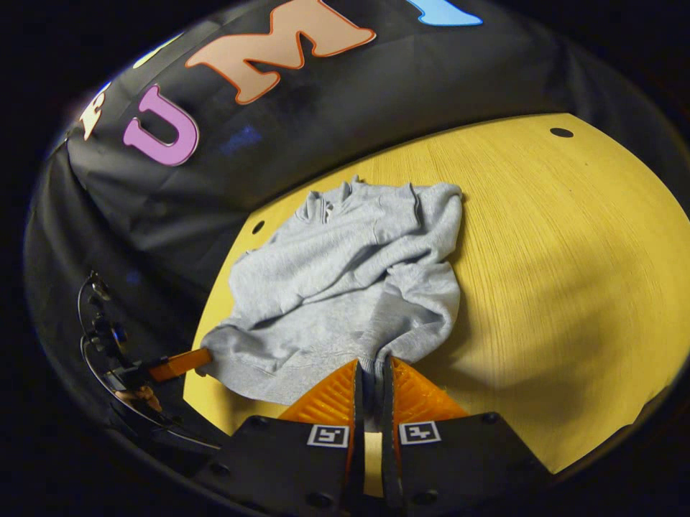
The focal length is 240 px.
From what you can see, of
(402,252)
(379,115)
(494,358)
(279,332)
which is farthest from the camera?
(379,115)

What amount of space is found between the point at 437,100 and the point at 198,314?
1.21 meters

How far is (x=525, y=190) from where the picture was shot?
9.70 inches

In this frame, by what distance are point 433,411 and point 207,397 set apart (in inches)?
19.80

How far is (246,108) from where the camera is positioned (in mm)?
386

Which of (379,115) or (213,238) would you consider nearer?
(379,115)

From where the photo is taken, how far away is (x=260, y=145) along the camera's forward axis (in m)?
0.49

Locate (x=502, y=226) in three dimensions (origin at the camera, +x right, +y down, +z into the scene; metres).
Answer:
(0.199, -0.048, 0.244)

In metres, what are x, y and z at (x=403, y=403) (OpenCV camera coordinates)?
(0.025, 0.076, 0.085)

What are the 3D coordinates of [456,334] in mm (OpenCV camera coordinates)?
(113, 90, 206)

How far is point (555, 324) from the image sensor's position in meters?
0.14

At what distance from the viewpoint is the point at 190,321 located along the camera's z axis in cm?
88.3

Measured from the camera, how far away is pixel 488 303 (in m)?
0.20

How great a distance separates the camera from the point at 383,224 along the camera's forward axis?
0.922 ft

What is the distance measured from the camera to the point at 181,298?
78.5cm

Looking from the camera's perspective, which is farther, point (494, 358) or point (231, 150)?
point (231, 150)

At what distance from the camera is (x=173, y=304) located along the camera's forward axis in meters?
0.78

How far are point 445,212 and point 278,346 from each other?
31.5 cm

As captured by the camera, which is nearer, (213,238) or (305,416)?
(305,416)

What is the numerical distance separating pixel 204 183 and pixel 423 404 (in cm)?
74.1

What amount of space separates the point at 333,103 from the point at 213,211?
513 mm

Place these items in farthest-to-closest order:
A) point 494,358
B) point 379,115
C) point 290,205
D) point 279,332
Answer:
point 290,205
point 379,115
point 279,332
point 494,358
